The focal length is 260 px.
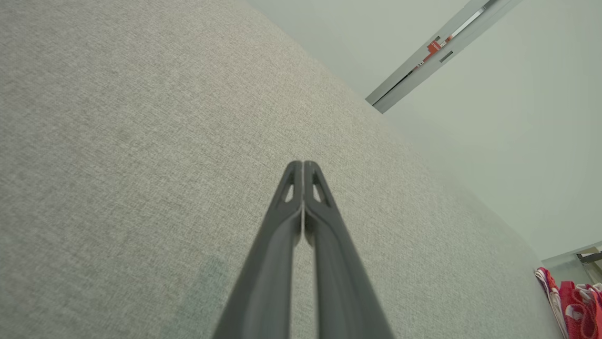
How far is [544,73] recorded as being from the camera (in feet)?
2.04

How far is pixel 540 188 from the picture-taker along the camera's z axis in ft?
2.75

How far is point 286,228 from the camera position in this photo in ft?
0.23

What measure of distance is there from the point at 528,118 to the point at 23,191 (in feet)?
3.21

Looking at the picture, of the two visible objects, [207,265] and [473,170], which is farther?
[473,170]

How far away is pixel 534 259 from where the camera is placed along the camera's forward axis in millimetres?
567

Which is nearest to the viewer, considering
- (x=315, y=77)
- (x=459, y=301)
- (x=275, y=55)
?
(x=459, y=301)

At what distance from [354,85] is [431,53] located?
0.21 m

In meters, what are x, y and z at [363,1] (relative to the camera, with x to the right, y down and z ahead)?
(0.151, -0.406, 0.595)

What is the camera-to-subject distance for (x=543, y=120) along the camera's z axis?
0.69 metres

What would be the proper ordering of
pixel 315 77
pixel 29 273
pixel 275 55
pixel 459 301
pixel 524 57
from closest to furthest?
pixel 29 273 < pixel 459 301 < pixel 275 55 < pixel 315 77 < pixel 524 57

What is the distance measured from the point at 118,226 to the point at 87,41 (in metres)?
0.14

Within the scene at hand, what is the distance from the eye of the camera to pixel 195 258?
0.484 ft

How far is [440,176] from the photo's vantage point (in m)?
0.45

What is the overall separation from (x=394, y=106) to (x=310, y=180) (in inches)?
29.41

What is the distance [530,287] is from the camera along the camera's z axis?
430mm

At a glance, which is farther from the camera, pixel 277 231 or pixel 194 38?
pixel 194 38

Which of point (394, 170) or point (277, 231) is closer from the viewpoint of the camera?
point (277, 231)

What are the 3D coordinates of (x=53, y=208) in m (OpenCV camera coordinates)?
(-0.122, 0.019, 0.120)

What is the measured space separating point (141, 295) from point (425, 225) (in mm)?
289

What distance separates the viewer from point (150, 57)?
0.20 metres

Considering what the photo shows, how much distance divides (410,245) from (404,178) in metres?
0.10

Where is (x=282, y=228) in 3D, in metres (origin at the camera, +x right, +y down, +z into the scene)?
(-0.005, 0.016, 0.069)
